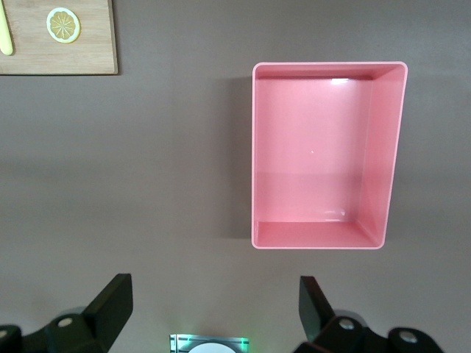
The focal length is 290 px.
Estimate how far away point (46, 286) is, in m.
0.676
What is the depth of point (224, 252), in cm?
63.7
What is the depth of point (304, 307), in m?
0.138
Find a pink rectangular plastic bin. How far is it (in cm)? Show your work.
Position in the image: (391, 154)
Edge pixels: (329, 62), (329, 248)
Apparent span = 248 - 62 = 186 px
Physical span: about 32.5 cm
Depth = focal length * physical span / apparent span = 290 * 32.5 / 186 = 50.7 cm
